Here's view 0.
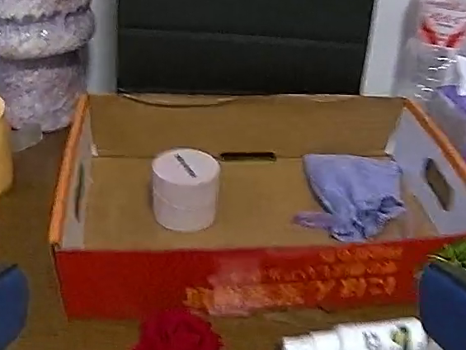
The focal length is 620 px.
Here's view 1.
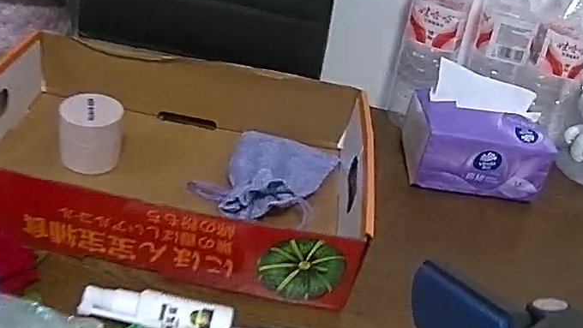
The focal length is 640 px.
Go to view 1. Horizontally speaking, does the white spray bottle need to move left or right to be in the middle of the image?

right

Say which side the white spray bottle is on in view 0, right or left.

right

